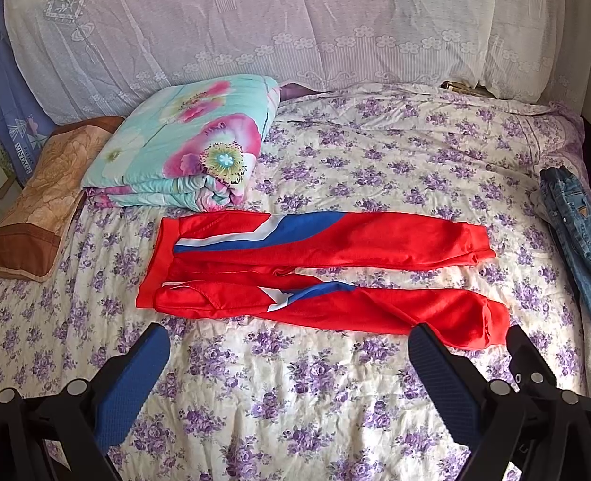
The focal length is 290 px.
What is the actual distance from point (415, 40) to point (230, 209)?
2.039ft

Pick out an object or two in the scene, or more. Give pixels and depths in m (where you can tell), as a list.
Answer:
- folded floral quilt (187, 148): 0.547 m
- brown pillow (40, 205): 0.530 m
- lace-covered headboard (267, 6)

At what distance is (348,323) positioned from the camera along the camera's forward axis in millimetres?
421

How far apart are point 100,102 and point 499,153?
1.241 meters

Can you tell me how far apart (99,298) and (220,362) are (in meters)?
0.290

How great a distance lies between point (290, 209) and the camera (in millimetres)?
577

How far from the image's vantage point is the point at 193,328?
1.402 feet

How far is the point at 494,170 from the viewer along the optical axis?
1.986ft

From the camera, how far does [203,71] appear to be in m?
0.725

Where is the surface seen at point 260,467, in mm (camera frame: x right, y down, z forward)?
(-45, 302, 300)

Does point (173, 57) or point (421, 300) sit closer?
point (421, 300)

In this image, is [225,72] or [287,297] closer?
[287,297]

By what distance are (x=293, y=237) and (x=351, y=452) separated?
1.220 feet

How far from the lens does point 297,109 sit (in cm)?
77.2

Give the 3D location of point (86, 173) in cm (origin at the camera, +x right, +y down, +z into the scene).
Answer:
(-53.4, -17.5, 59.3)

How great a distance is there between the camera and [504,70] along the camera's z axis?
0.542 metres

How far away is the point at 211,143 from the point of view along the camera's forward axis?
54.6 centimetres

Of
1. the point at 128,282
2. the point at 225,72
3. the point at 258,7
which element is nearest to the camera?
the point at 128,282
